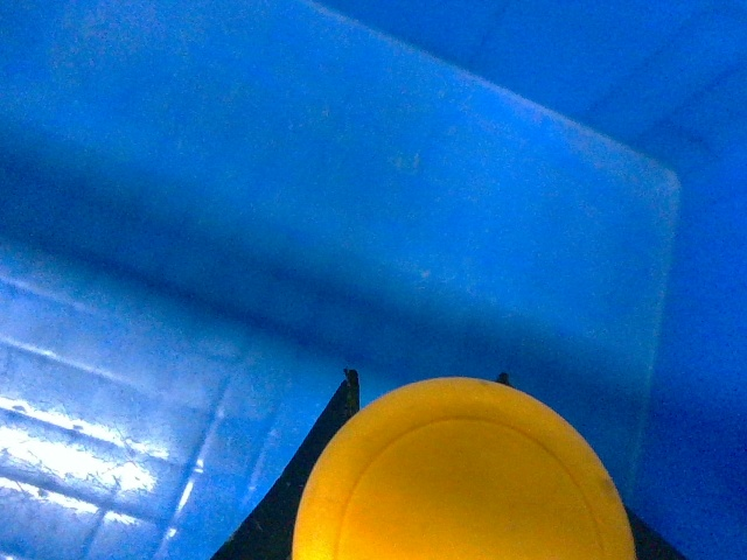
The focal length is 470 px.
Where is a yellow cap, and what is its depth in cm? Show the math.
Location: (461, 473)
Edges: (313, 469), (605, 469)
Apparent span = 605 - 313 = 292 px
True span ≈ 4.2 cm
Distance = focal length · true span / apparent span = 470 · 4.2 / 292 = 6.8 cm
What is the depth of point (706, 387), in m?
0.189
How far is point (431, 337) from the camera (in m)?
0.207
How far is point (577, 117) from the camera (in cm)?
23.4
